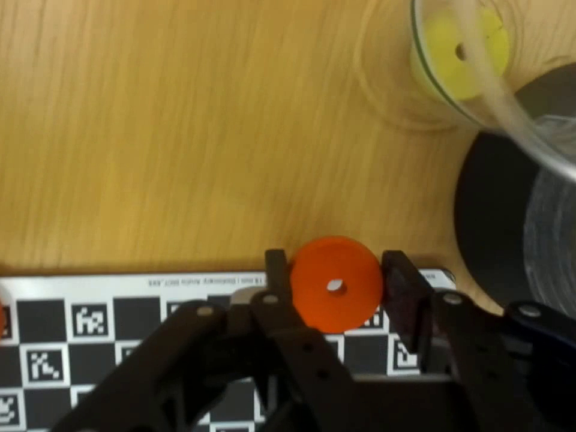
Q: What's the z-distance of the black-and-white checkered board at <57, 327> from the camera?
A: Roughly 17.9 centimetres.
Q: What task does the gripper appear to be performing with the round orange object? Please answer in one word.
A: Gripping
Q: Has the spot at pixel <312, 210> got more than 40 centimetres of space between it and the camera? Write 1 for yes and 0 for no.
A: 0
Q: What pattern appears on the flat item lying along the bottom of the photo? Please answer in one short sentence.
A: It has a black-and-white checkered pattern with small coded markers inside the white squares.
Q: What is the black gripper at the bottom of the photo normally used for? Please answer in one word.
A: Grasping
Q: Please tell me the depth of the spot at pixel <157, 353> as seen from the camera.
A: Roughly 9.9 centimetres.
